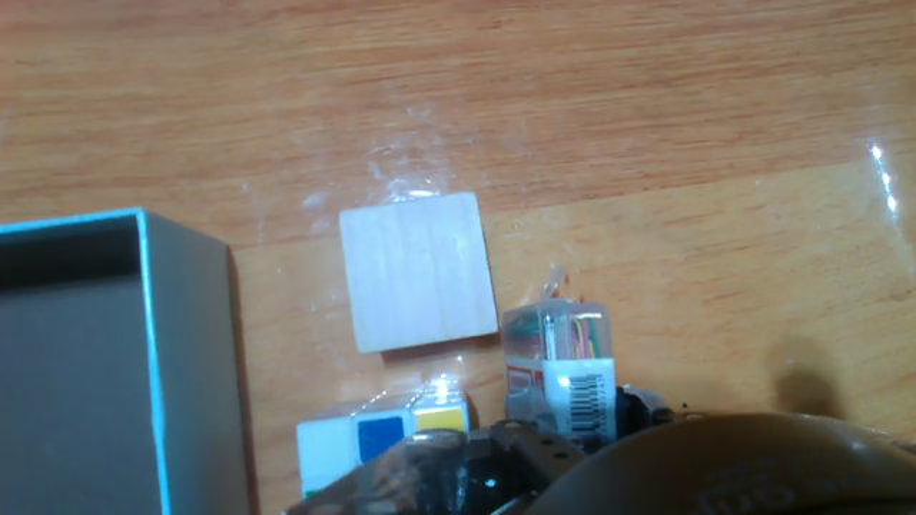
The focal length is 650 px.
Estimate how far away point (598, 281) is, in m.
0.271
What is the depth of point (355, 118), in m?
0.277
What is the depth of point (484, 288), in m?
0.220
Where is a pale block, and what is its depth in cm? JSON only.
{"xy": [415, 249], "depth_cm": 22.1}
